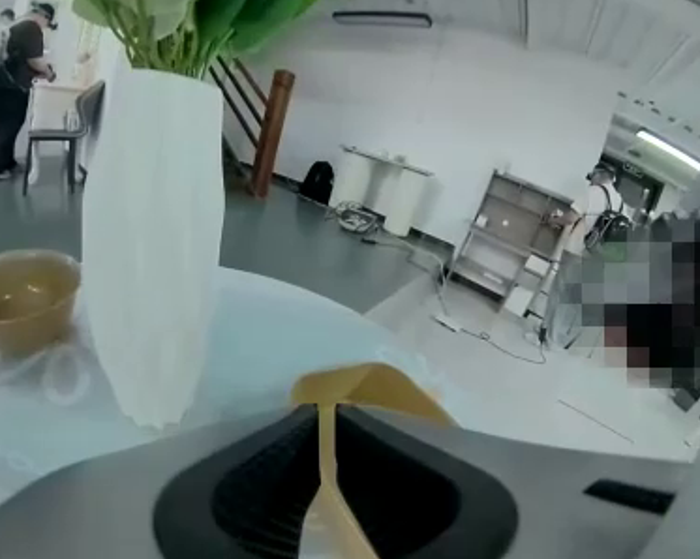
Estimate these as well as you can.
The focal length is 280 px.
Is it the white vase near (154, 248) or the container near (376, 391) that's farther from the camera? the container
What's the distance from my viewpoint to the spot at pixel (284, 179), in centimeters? about 408.3 cm
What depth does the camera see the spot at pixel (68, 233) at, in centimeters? about 107.6 cm
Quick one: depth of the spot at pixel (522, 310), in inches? about 100.9 in
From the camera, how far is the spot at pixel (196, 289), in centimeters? about 13.9 cm
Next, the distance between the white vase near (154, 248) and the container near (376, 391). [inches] about 8.1 in
